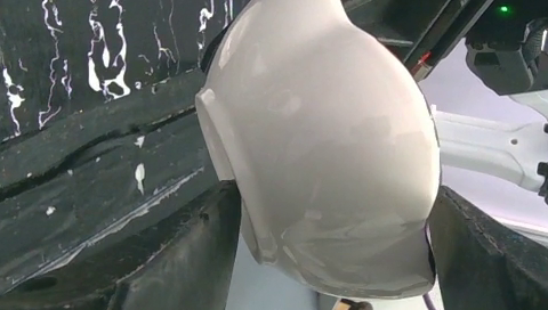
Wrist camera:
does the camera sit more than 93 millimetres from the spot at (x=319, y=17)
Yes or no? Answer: yes
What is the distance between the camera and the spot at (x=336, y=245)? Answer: about 120 millimetres
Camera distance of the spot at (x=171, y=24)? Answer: about 454 millimetres
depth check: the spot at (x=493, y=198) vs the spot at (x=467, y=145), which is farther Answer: the spot at (x=493, y=198)
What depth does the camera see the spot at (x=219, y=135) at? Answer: about 124 millimetres
